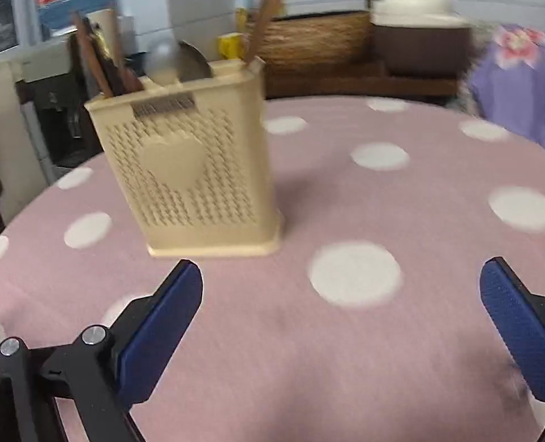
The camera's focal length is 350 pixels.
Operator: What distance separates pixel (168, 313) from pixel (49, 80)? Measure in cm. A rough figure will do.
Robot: Somewhere around 107 centimetres.
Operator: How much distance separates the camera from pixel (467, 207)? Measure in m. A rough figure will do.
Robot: Maybe 0.30 metres.
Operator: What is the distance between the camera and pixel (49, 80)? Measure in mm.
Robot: Depth: 830 millimetres.
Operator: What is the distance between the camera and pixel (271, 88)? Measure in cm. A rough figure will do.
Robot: Roughly 82 centimetres.
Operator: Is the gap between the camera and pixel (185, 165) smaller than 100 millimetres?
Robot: no
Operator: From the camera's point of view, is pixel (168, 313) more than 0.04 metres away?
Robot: yes
